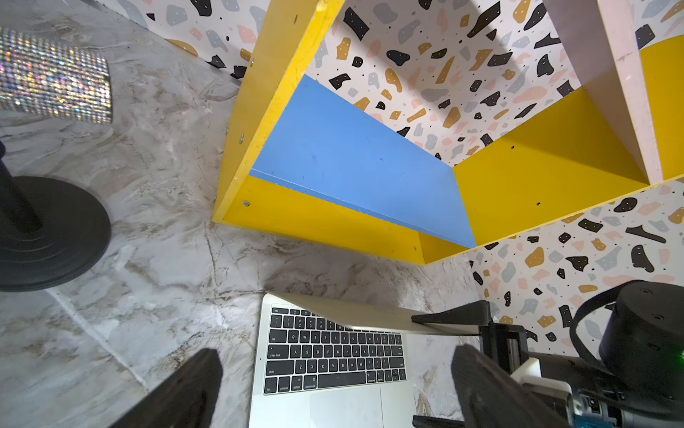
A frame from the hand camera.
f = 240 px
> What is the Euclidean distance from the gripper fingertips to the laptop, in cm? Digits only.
31.8
